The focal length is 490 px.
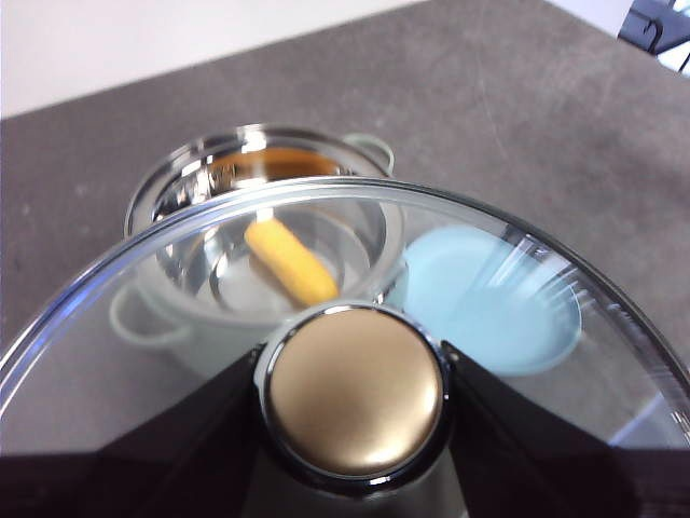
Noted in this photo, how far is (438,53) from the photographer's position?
2.862 feet

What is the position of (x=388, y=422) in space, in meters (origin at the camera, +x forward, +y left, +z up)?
(0.096, -0.007, -0.032)

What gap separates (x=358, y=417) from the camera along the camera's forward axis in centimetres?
9.6

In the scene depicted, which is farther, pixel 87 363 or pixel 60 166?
pixel 60 166

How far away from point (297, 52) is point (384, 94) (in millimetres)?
191

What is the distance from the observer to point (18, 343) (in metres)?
0.157

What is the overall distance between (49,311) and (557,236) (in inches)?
22.60

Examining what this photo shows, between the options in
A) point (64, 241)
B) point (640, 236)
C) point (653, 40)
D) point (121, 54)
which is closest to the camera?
point (64, 241)

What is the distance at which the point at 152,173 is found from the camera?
45.7 cm

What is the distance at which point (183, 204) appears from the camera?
0.474 meters

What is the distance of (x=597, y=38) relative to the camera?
0.930 meters

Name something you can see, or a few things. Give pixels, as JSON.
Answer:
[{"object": "lid", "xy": [325, 231]}]

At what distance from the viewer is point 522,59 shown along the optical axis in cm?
86.9

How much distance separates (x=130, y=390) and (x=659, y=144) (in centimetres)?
80.6

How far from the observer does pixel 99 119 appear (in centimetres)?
71.9

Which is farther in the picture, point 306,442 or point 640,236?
point 640,236

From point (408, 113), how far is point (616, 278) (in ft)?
1.245

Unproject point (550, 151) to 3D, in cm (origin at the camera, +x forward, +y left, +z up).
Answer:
(71.2, -28.6, 15.7)
